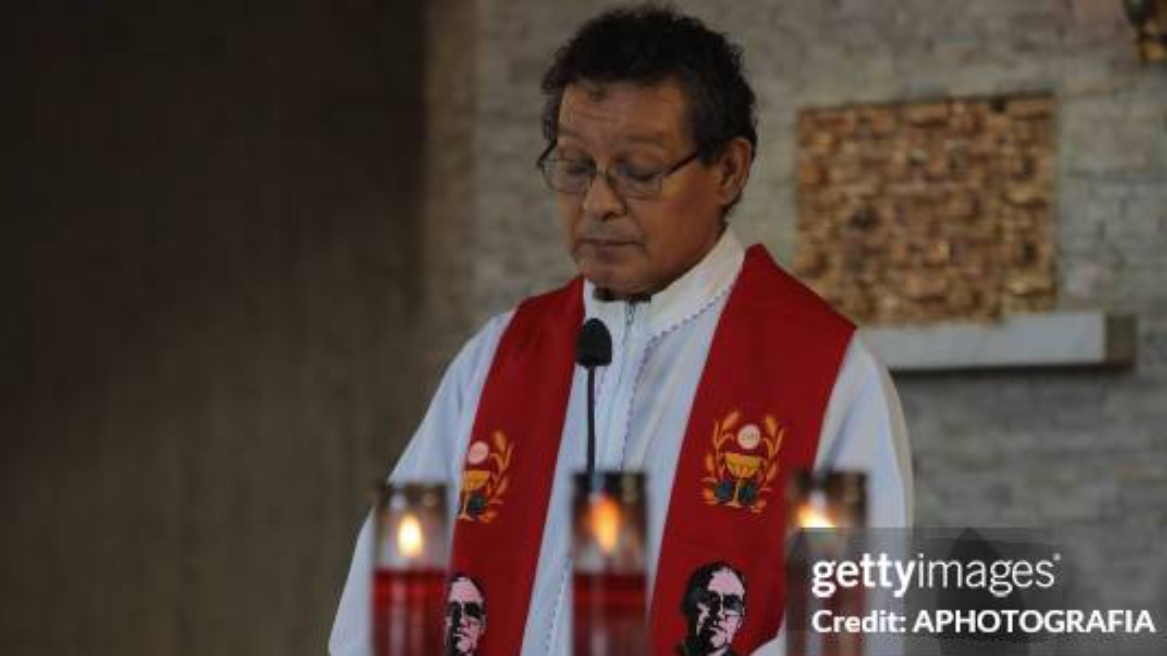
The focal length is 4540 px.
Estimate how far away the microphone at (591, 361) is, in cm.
541.9
